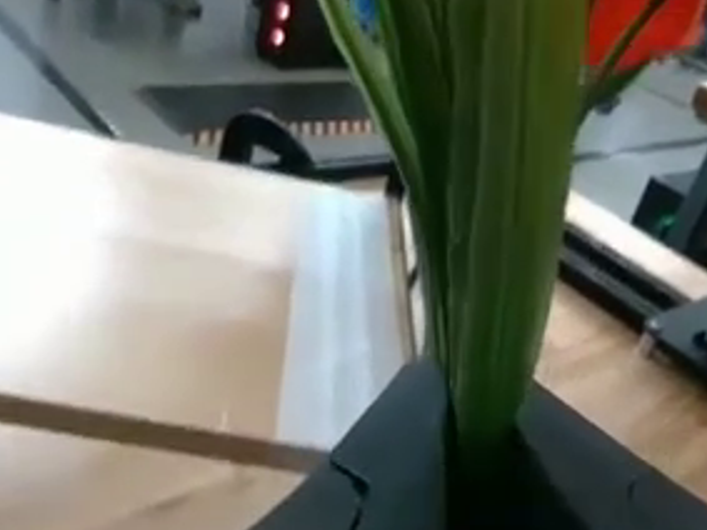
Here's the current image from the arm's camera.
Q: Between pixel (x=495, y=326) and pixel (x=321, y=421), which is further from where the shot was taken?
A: pixel (x=321, y=421)
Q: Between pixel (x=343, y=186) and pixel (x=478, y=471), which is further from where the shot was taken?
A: pixel (x=343, y=186)
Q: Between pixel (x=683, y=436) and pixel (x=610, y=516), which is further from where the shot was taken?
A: pixel (x=683, y=436)
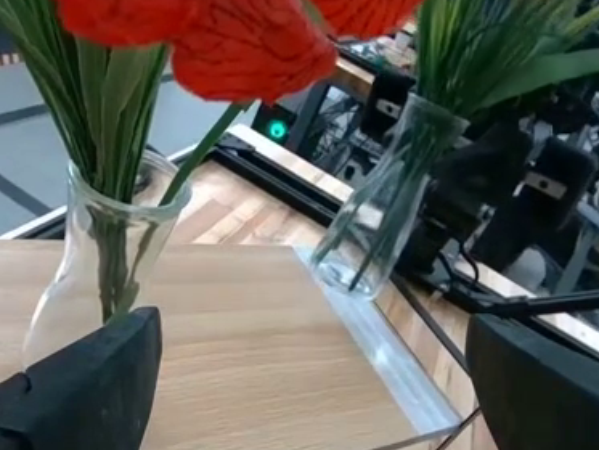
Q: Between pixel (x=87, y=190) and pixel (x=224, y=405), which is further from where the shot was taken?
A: pixel (x=224, y=405)
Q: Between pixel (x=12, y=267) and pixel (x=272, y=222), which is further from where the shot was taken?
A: pixel (x=272, y=222)
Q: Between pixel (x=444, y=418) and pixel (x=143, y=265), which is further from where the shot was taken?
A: pixel (x=444, y=418)
